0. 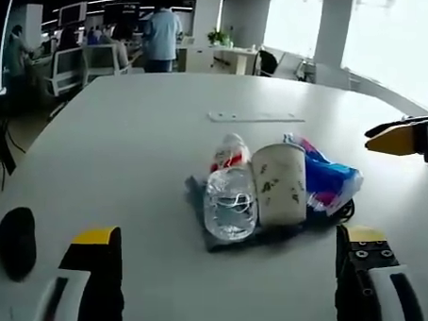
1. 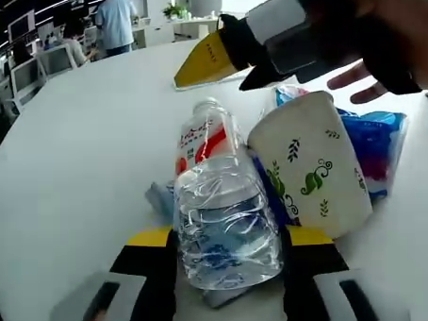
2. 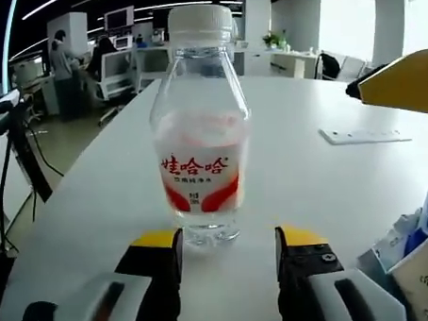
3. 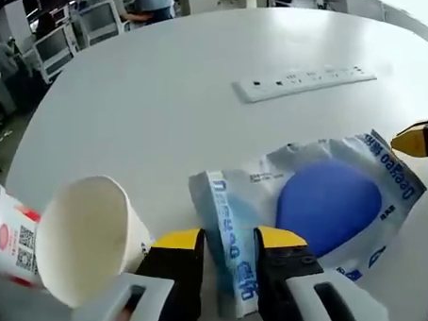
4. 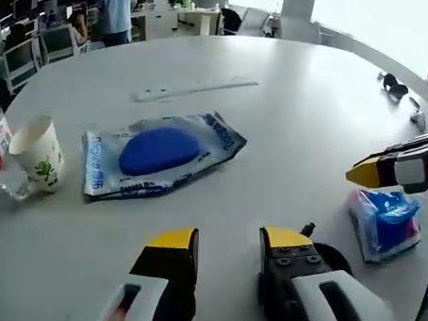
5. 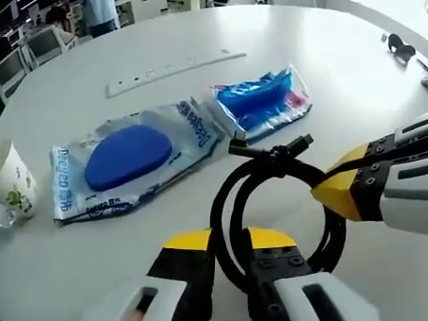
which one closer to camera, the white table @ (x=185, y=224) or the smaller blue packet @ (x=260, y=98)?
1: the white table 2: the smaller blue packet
1
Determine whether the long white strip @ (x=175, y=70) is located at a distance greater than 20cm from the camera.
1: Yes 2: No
1
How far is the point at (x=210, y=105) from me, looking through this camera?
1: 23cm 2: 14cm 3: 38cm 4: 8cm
1
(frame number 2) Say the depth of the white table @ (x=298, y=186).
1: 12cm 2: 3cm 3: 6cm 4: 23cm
4
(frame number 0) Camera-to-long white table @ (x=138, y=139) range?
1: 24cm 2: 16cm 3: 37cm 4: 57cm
3
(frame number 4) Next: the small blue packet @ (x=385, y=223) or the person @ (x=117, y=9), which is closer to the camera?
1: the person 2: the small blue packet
2
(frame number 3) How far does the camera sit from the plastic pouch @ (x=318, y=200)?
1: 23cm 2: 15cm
2
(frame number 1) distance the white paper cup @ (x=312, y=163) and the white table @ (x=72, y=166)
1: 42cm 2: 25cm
2
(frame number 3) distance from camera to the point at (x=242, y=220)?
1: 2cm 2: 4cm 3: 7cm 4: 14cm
4
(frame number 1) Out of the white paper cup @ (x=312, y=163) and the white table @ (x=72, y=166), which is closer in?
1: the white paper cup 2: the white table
1
